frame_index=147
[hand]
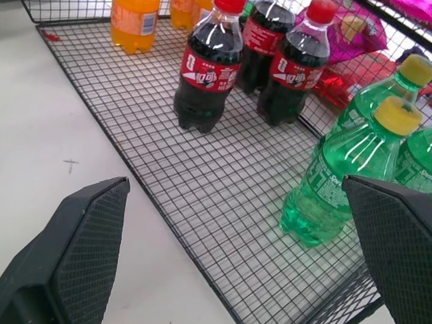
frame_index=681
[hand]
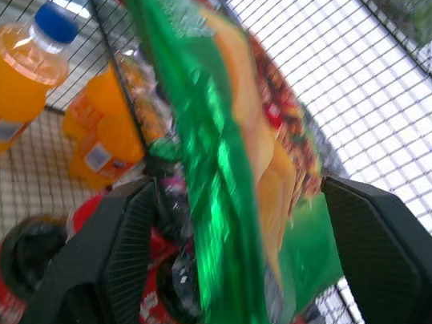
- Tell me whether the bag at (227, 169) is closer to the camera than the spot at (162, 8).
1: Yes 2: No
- 1
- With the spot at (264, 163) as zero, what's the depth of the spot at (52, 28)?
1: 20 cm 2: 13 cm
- 2
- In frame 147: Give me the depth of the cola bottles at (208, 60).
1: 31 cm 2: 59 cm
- 1
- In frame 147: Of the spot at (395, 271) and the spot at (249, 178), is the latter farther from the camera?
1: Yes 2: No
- 1
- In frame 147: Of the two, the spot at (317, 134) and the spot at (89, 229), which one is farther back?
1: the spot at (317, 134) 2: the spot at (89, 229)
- 1
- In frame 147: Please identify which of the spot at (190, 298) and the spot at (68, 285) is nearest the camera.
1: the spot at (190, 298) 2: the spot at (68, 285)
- 2
